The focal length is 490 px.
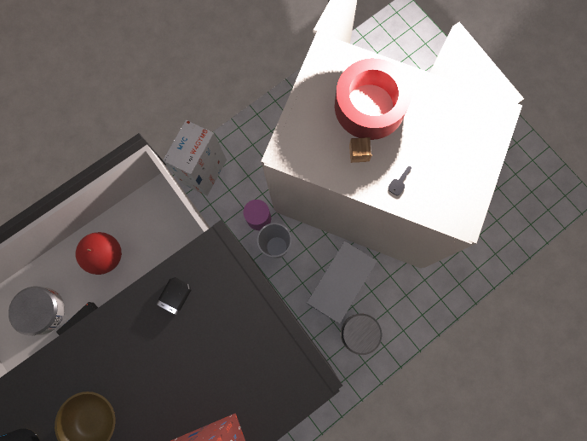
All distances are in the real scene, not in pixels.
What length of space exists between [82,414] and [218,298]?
0.825ft

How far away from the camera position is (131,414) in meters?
0.70

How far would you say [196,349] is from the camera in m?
0.72

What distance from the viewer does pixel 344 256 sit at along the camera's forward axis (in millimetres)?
1047

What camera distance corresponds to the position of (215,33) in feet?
6.88

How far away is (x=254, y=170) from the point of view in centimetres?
112.1

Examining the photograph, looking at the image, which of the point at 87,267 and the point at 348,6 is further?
the point at 348,6

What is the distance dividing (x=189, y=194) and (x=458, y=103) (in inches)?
24.21

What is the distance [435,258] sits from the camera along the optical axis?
92.3 cm

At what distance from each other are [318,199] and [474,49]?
1.180 ft

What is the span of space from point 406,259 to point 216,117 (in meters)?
1.24

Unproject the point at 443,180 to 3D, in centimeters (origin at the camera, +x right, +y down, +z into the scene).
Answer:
(23.7, -6.3, 76.1)

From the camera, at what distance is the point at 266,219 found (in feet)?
3.38

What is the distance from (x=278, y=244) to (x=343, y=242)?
146mm

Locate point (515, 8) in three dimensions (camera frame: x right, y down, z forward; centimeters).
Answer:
(96.1, -91.2, 209.2)

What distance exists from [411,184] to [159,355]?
18.20 inches

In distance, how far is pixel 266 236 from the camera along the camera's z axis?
1044mm

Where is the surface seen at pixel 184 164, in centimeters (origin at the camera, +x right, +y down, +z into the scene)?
(-21.2, -10.9, 95.5)

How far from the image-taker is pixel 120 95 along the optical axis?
2.05m
